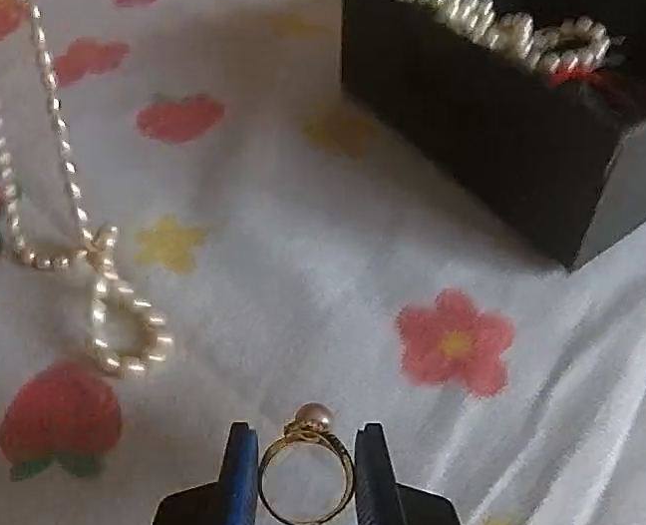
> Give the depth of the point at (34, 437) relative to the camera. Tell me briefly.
Roughly 5.6 in from the viewpoint.
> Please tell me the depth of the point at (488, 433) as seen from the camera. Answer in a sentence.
I'd say 5.9 in.
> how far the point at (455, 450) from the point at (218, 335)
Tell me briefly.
About 2.8 in, straight-line.
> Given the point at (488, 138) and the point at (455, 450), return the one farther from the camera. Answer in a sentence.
The point at (488, 138) is deeper.
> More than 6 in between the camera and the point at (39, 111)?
yes
